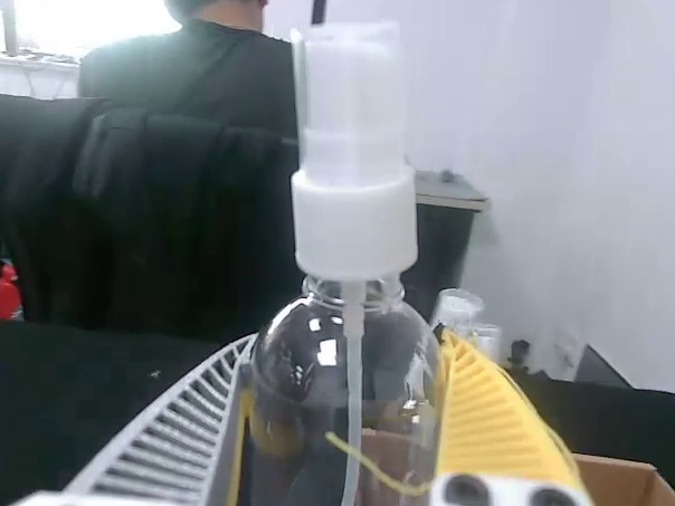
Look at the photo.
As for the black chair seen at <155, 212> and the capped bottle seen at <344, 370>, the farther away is the black chair.
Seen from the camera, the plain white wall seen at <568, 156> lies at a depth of 138.4 cm.
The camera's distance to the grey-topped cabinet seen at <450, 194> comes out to 142.8 cm.
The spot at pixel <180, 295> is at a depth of 56.3 cm.
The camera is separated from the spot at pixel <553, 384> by 46.1 cm.
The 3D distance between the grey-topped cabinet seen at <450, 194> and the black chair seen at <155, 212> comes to 104.6 cm.
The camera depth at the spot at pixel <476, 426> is 9.6 cm.
